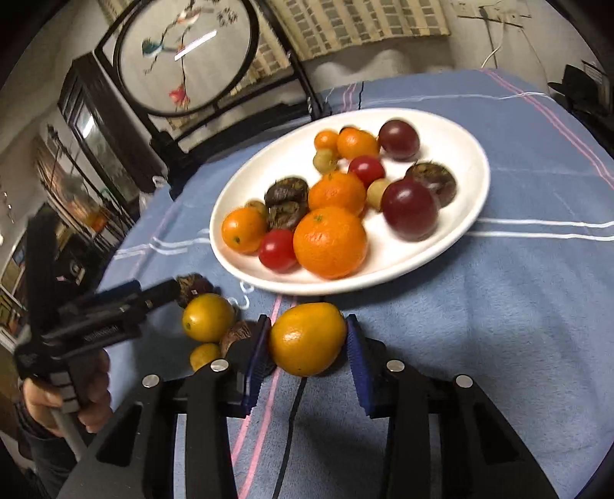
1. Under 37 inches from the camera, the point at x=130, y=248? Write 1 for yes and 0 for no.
1
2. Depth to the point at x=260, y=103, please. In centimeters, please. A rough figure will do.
The point at x=260, y=103 sits about 94 centimeters away.
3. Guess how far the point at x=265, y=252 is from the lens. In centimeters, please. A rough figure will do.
It's roughly 16 centimeters from the lens.
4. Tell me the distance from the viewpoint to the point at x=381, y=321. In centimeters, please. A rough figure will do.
About 13 centimeters from the camera.
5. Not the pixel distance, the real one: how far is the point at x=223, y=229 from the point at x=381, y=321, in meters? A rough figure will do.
roughly 0.13 meters
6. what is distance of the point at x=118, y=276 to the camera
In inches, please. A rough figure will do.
13 inches from the camera.
